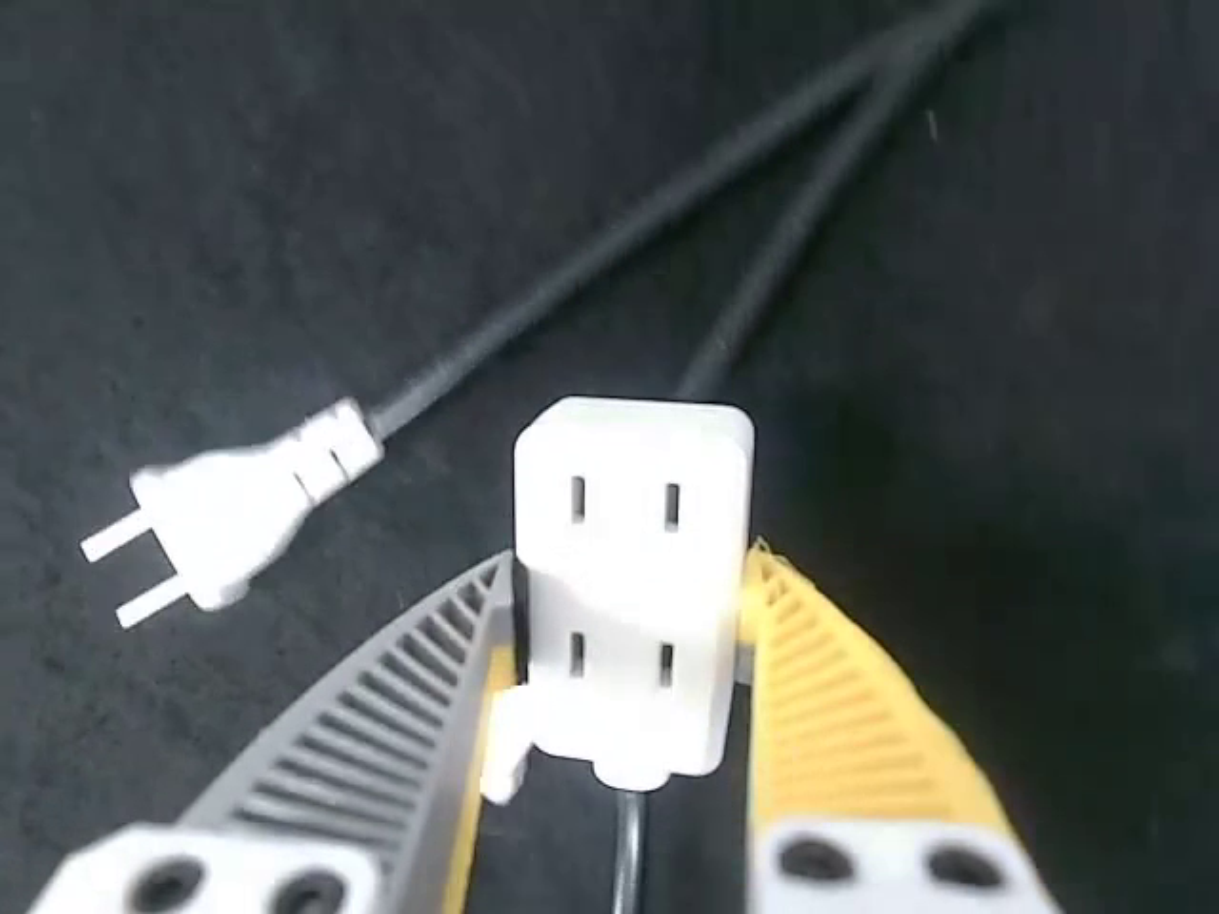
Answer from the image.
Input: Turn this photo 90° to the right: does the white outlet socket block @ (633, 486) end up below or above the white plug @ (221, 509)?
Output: below
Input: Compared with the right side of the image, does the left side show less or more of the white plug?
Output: more
